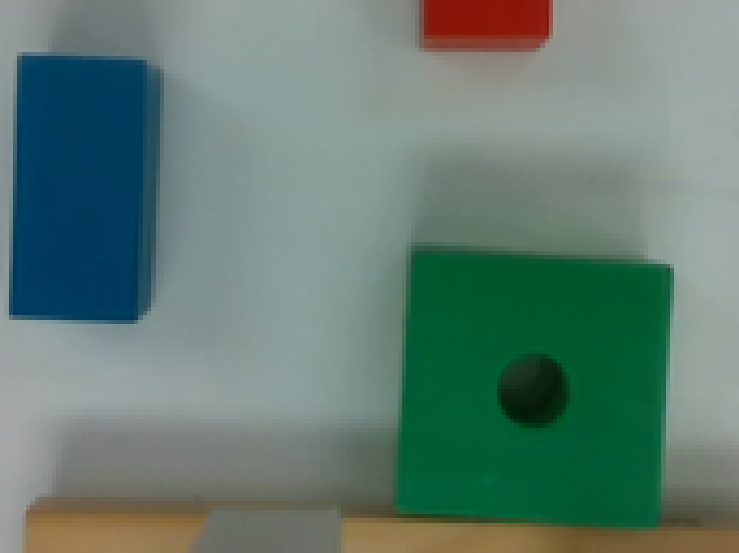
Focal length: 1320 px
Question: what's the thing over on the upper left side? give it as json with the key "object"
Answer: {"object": "blue block"}

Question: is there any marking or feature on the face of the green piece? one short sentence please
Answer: it has a round, dark hole near the middle of an otherwise plain face.

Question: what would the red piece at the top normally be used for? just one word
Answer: building

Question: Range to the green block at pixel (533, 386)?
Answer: The camera is 0.305 meters from the green block at pixel (533, 386).

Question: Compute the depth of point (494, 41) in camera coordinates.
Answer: Somewhere near 0.287 meters.

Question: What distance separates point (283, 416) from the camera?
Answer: The camera is 0.321 meters from point (283, 416).

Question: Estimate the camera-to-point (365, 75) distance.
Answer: Somewhere near 0.314 meters.

